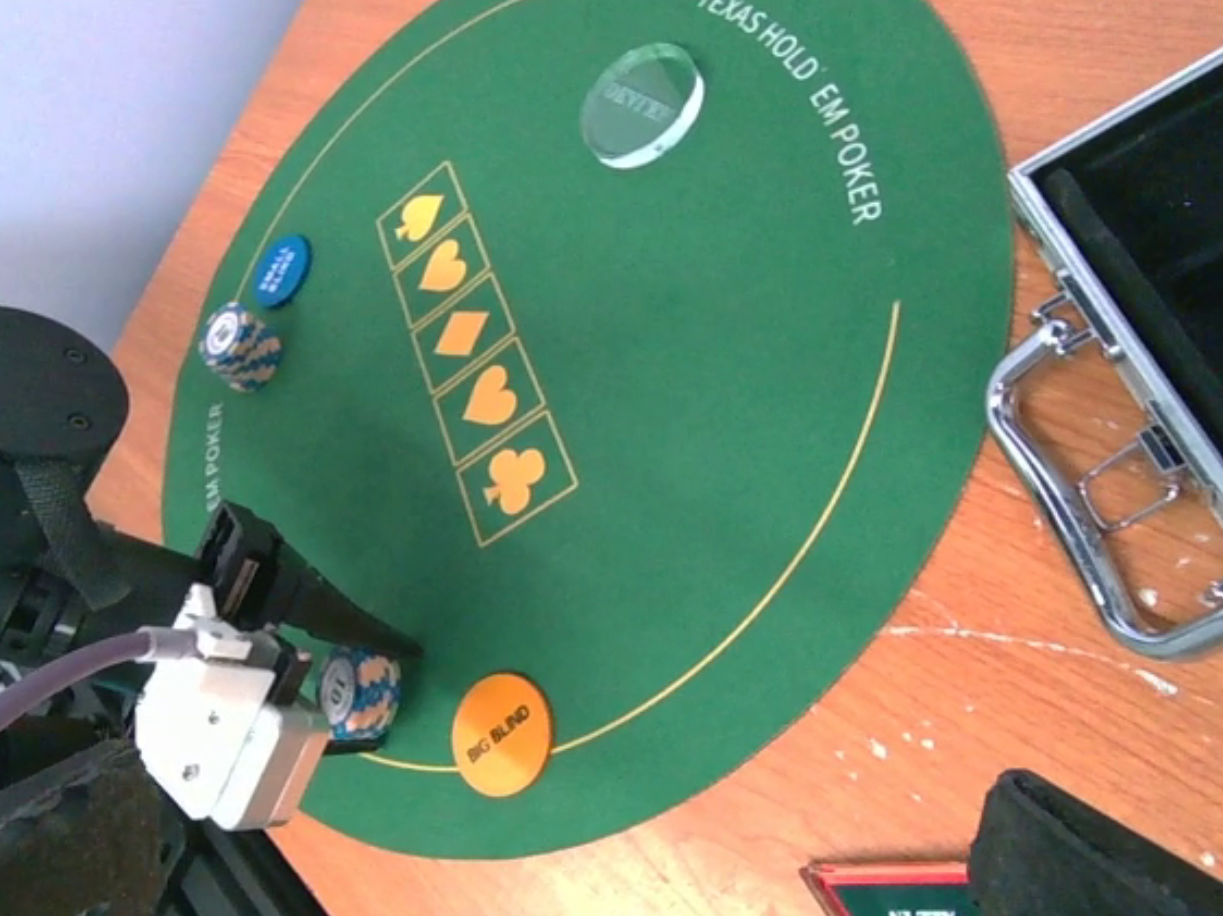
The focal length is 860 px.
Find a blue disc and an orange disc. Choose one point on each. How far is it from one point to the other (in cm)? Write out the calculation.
Blue disc: at (283, 268), depth ≈ 52.2 cm
Orange disc: at (501, 736), depth ≈ 34.9 cm
Offset across the image ≈ 28.1 cm
Depth offset = 52.2 − 34.9 = 17.3 cm
Distance = √(offset across the image² + depth offset²) = √(28.1² + 17.3²) = 33.0 cm
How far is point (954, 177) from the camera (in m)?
0.313
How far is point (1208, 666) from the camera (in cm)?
23.6
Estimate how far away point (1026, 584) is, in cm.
26.6
